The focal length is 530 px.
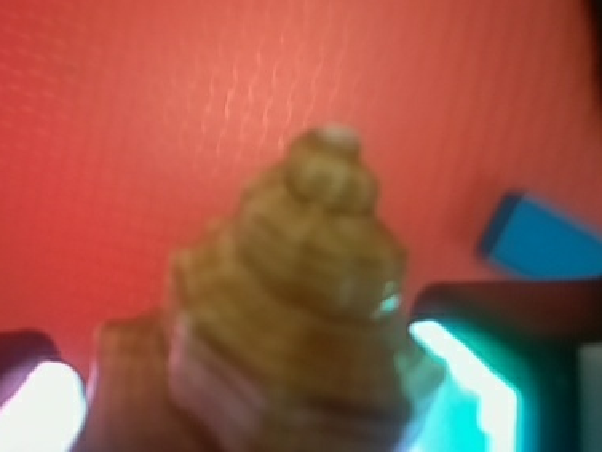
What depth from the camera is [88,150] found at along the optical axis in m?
0.217

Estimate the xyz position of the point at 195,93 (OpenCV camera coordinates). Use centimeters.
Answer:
(-4.4, -5.6, 21.7)

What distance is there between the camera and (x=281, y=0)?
0.213m

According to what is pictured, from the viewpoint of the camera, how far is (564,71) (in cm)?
22.5

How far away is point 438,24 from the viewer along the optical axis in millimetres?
219

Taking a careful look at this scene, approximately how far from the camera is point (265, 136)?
22.1 centimetres

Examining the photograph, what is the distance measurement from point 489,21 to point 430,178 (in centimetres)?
7.0

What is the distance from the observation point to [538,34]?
22.2 centimetres

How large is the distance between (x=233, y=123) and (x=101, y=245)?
0.078m

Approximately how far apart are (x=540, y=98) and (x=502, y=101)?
1.6 centimetres

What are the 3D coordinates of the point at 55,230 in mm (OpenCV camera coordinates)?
(-107, 3, 220)

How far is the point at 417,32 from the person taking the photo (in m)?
0.219

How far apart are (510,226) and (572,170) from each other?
38 millimetres

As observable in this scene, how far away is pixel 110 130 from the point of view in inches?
8.51

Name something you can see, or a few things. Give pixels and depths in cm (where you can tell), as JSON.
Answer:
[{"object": "shell", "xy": [288, 317]}, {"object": "red tray", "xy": [74, 79], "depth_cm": 21.3}]
